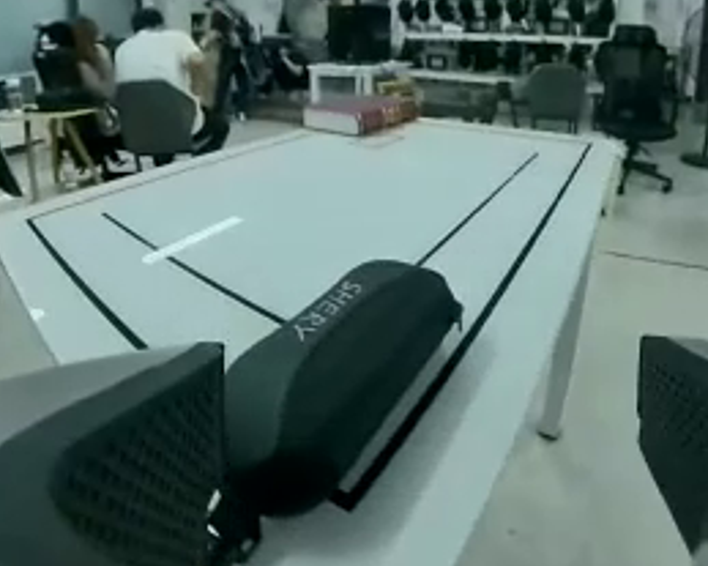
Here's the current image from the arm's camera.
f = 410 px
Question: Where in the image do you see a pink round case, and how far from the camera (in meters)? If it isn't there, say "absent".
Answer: absent

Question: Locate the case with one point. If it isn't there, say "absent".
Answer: x=351, y=365

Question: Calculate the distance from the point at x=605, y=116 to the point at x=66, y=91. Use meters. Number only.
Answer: 3.30

